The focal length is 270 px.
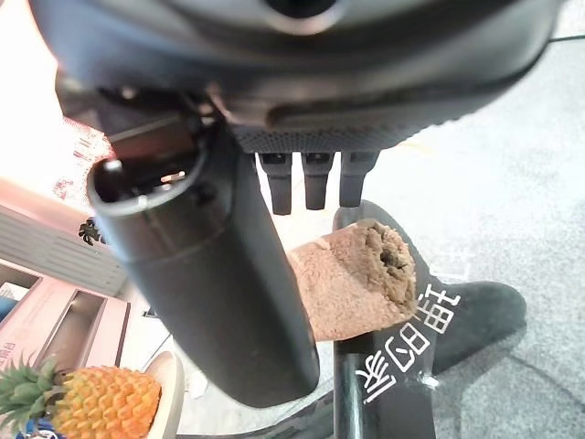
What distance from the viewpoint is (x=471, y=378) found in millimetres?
447

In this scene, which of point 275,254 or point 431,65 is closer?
point 431,65

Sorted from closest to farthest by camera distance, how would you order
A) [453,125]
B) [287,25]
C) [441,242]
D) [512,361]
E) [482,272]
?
[287,25], [512,361], [482,272], [441,242], [453,125]

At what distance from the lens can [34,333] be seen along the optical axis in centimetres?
182.8

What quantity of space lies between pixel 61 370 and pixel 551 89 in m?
1.011

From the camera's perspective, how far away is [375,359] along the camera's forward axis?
0.671ft

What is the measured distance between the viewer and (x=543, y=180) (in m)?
0.514

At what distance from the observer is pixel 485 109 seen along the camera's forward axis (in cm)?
69.9

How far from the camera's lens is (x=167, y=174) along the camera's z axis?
6.3 cm

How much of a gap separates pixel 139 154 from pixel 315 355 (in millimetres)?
100

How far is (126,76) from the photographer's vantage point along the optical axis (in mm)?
49

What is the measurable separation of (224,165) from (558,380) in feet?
1.767

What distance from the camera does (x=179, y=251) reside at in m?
0.061

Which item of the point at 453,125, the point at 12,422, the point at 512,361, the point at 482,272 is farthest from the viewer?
the point at 453,125

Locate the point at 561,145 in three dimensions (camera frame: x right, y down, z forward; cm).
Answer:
(50.9, -15.3, 51.8)

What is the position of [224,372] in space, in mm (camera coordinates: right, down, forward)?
(-21, 45, 85)

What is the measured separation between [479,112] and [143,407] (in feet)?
3.077

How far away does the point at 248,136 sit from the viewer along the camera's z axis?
6.6 cm

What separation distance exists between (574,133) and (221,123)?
28.33 inches

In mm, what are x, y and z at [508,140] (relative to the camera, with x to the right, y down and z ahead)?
(478, -191, 611)

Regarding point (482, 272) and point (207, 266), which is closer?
point (207, 266)

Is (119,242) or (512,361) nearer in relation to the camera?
(119,242)

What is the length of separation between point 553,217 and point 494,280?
0.472 feet
